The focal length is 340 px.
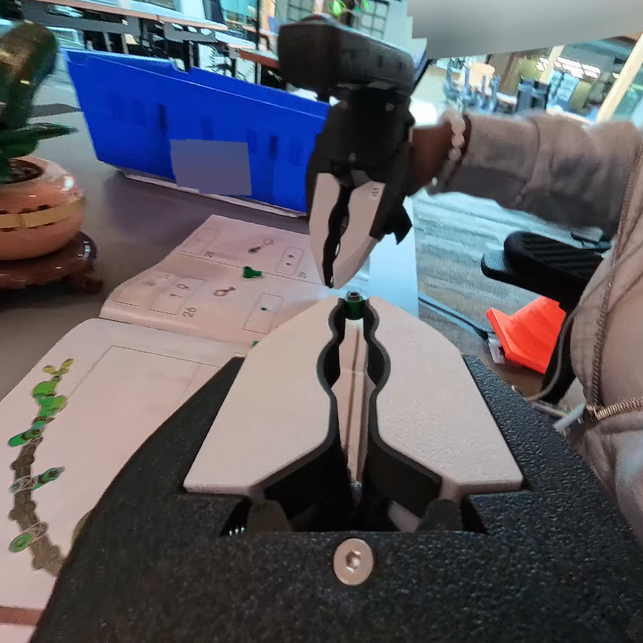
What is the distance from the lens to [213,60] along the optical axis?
3.880m

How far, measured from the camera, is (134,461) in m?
0.073

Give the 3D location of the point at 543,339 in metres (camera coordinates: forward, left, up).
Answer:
(1.239, -0.859, -0.068)

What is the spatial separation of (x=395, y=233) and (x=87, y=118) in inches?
13.99

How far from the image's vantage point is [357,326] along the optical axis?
0.273m

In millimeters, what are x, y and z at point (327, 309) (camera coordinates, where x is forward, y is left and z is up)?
(117, -3, 4)

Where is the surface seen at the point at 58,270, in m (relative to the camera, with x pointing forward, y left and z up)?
(0.238, 0.165, 0.033)

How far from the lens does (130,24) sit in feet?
7.999

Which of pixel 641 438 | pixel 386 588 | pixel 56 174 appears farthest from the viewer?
pixel 56 174

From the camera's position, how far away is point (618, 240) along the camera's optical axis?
21.7cm

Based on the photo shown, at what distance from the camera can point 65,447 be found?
0.559 ft

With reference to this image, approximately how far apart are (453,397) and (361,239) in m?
0.208

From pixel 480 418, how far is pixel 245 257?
0.948 feet

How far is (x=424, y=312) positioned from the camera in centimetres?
156.0

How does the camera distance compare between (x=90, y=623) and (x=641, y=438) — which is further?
(x=641, y=438)

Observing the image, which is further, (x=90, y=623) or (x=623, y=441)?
(x=623, y=441)

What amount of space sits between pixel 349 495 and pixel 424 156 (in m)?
0.268

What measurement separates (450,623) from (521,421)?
4.4 cm

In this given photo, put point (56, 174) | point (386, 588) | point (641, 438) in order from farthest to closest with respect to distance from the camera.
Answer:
point (56, 174), point (641, 438), point (386, 588)

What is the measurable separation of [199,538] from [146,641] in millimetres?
14

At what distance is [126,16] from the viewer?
8.003ft

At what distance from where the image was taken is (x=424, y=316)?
1.531 meters
